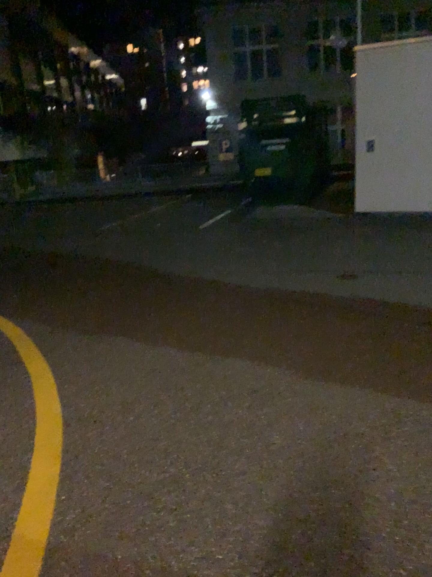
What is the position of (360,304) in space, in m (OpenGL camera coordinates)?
(1.47, -0.22, -4.86)

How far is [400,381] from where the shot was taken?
3207 mm

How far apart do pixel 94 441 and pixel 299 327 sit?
7.39ft

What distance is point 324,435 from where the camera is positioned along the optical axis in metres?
2.63

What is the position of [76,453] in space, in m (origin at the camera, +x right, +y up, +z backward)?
(-0.76, -0.93, -2.62)

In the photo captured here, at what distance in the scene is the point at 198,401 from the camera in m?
3.12

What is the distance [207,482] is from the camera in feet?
7.56

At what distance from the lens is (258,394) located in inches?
124

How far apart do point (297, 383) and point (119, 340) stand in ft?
5.78

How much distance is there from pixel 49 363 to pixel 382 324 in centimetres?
288

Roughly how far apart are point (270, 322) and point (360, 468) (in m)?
2.28

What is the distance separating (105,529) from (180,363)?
5.76 feet

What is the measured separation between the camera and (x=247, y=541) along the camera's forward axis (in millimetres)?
1929

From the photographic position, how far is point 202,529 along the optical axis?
6.58 feet

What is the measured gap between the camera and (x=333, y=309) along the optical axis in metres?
4.81

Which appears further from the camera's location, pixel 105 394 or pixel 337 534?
pixel 105 394

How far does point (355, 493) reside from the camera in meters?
2.15

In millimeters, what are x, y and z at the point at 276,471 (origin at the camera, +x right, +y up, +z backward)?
(302, -924, -2352)

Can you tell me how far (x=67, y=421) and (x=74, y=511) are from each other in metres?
0.86
